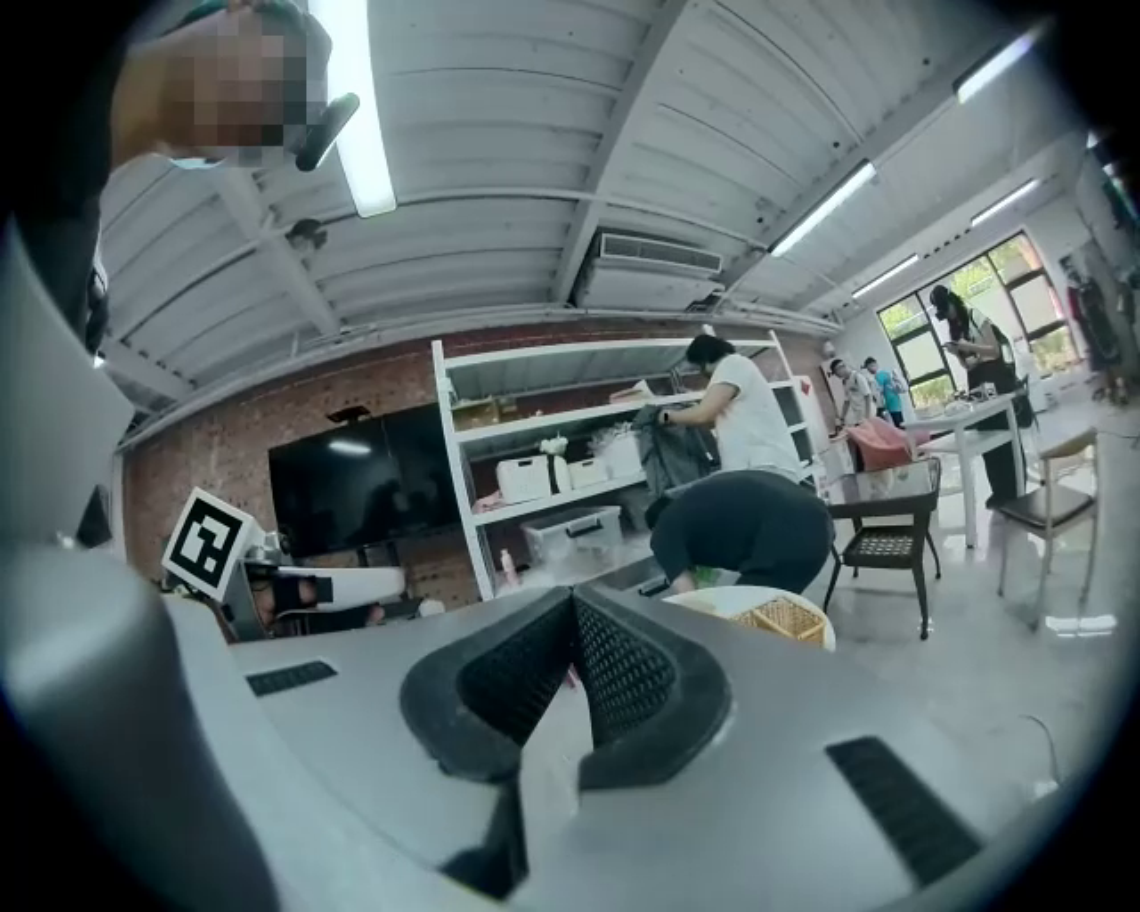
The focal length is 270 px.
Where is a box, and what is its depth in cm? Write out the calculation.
Location: (524, 480)
Edge pixels: (497, 483), (548, 476)
Span in the image = sqrt((548 - 497)^2 + (483 - 476)^2) = 51 px
True span: about 26.6 cm
Distance from the camera = focal length * true span / span in the image = 270 * 26.6 / 51 = 140.8 cm
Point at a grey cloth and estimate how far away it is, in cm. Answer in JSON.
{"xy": [674, 455], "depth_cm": 152.2}
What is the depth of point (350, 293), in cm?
158.6
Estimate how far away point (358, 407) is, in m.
1.404
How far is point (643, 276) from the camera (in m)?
2.007
